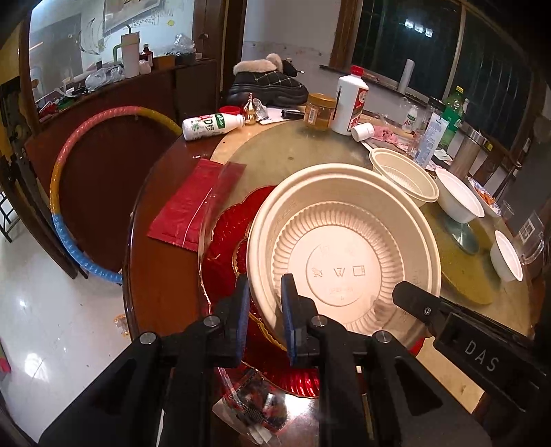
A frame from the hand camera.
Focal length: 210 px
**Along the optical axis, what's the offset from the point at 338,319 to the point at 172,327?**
About 3.9cm.

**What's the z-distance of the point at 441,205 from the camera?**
About 31.8cm.

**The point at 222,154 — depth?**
About 39.7cm.

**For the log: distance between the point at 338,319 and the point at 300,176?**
About 11.1cm.

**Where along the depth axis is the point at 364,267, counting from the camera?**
About 16.5cm.

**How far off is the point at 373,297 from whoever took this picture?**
About 15.4cm.

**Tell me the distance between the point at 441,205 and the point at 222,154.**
About 45.8cm.

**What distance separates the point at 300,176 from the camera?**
About 14.8cm.

